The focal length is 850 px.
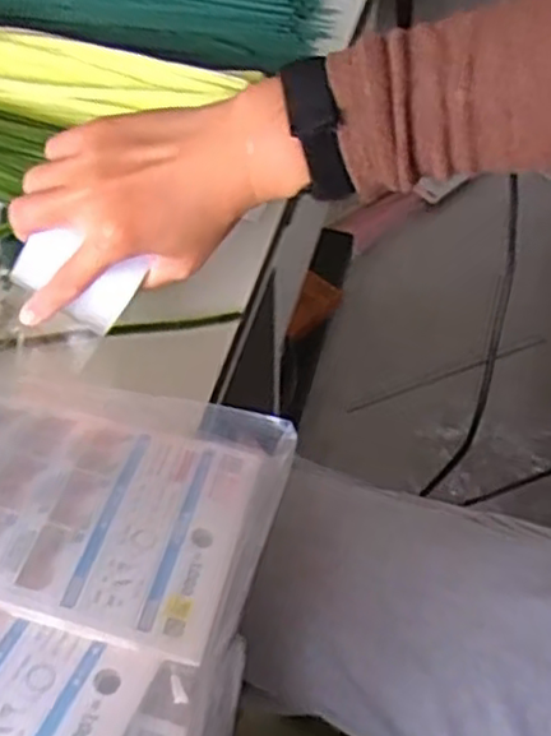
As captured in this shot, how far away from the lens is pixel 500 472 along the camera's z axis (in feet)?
3.459

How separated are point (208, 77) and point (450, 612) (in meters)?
0.379

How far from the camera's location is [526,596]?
0.480 meters

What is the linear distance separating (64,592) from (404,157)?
0.236m

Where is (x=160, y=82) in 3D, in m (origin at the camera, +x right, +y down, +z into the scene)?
(-0.081, -0.201, 0.586)

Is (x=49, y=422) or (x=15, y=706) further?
(x=49, y=422)

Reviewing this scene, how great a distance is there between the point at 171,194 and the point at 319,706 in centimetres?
30.9

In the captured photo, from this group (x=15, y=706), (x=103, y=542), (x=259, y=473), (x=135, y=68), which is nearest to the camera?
(x=15, y=706)

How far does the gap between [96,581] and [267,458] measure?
0.331 feet

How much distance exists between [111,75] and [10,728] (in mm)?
440

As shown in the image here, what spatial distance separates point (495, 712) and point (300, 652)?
0.108 m

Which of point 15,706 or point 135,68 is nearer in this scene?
point 15,706

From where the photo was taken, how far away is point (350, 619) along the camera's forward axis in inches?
18.58

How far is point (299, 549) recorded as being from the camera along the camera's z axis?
0.467 meters

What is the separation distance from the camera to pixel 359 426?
1093 mm

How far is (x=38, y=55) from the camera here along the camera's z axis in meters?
0.609

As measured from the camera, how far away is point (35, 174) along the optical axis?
1.383ft

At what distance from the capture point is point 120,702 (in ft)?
1.067

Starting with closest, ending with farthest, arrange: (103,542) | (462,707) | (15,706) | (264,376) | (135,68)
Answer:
1. (15,706)
2. (103,542)
3. (462,707)
4. (135,68)
5. (264,376)

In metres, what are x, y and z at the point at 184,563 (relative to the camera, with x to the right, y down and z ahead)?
(-0.039, 0.082, 0.364)

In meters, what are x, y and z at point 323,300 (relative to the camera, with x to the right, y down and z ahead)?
(0.059, -0.084, 1.049)

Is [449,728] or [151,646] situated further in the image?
[449,728]

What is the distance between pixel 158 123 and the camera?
0.404 m
